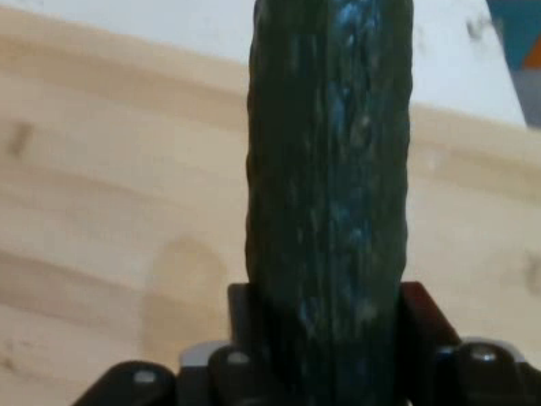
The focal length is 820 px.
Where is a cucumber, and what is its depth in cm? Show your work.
Pixel: (331, 47)
Edges: (247, 157), (405, 159)
Span in pixels = √((405 - 247)² + (159 - 157)²) = 158 px
Actual span ≈ 3.1 cm
Depth = focal length × actual span / span in pixels = 820 × 3.1 / 158 = 16.1 cm
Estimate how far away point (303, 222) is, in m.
0.157
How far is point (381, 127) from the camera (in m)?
0.155
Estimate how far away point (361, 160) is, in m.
0.154
